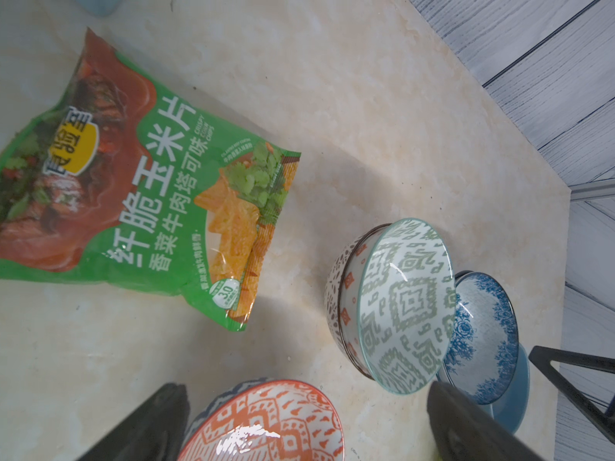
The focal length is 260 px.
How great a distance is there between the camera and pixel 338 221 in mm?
254

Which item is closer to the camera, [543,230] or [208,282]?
[208,282]

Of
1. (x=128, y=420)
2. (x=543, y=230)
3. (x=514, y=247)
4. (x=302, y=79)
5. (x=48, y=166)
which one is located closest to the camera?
(x=128, y=420)

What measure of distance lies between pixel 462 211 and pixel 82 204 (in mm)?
420

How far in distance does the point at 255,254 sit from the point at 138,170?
3.20 inches

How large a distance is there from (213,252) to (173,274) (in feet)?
0.081

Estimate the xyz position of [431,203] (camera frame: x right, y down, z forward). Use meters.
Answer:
(0.158, -0.031, 0.339)

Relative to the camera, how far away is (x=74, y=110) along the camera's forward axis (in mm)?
123

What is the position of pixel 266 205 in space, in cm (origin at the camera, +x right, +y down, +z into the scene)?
(-3.0, -1.6, 18.7)

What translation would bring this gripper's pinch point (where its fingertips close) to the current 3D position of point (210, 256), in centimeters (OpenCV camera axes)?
(-5.4, -4.0, 5.6)

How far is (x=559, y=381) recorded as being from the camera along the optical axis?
0.722 feet

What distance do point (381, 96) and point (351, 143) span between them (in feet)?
0.241

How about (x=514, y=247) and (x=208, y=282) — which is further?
(x=514, y=247)

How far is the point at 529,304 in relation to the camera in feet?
1.625

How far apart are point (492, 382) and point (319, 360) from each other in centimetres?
18.5

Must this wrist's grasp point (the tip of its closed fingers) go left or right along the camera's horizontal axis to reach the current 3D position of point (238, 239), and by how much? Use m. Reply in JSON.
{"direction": "left", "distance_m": 0.040}

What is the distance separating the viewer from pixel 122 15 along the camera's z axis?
0.544 feet

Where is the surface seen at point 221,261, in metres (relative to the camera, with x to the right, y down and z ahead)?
(-0.052, 0.018, 0.153)

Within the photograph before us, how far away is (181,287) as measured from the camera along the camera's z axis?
0.151 meters

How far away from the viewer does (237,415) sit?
0.582 ft

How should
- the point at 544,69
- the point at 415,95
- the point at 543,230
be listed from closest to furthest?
the point at 415,95, the point at 544,69, the point at 543,230

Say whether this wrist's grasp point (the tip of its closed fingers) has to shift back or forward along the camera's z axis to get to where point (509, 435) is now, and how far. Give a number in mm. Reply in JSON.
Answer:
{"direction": "back", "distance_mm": 26}

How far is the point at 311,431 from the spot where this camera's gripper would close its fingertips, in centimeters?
12.6

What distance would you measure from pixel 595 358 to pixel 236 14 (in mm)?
388

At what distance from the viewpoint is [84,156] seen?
4.80 inches

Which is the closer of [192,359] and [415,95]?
[192,359]

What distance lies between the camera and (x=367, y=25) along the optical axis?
0.291 m
